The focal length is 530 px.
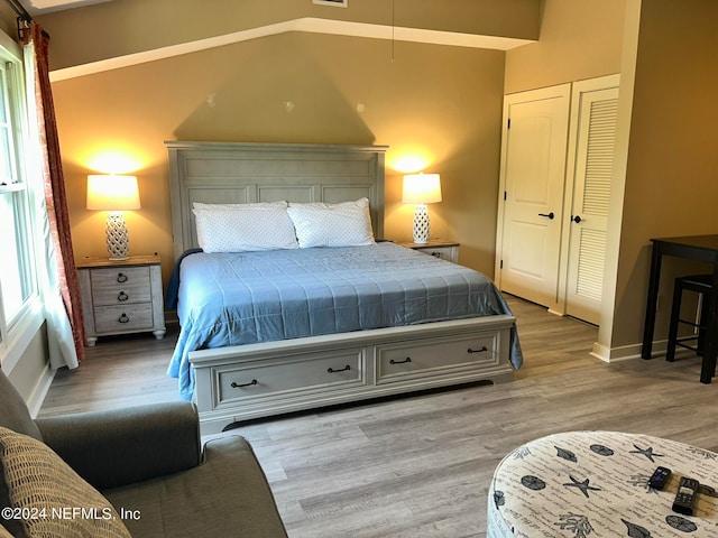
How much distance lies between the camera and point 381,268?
345 centimetres

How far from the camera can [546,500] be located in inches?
60.9

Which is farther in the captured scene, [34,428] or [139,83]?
[139,83]

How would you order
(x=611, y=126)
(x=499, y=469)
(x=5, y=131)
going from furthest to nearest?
1. (x=611, y=126)
2. (x=5, y=131)
3. (x=499, y=469)

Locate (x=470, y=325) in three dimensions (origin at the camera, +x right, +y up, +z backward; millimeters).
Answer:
(674, -342, -3209)

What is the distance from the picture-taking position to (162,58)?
4.23 metres

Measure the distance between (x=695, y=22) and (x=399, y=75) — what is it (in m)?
2.34

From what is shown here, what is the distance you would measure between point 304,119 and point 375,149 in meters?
0.69

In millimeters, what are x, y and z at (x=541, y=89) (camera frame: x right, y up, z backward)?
(1681, 1660, -4902)

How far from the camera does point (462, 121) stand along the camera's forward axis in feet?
17.4

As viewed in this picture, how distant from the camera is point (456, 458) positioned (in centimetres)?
253

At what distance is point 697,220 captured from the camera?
389 centimetres

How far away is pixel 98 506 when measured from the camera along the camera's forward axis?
1.08m

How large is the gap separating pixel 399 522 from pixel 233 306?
1338 mm

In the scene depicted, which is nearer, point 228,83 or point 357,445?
point 357,445

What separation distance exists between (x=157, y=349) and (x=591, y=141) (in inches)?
151

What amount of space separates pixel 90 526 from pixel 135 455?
0.63m

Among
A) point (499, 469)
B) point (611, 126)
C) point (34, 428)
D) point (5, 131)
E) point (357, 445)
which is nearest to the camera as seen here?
point (34, 428)

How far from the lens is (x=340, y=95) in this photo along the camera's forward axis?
479 cm

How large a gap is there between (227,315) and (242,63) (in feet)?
8.53

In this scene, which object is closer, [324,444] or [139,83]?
[324,444]

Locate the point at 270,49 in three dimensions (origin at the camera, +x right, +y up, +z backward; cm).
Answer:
(-74, 185, -449)

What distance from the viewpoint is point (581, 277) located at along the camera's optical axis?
4652 millimetres
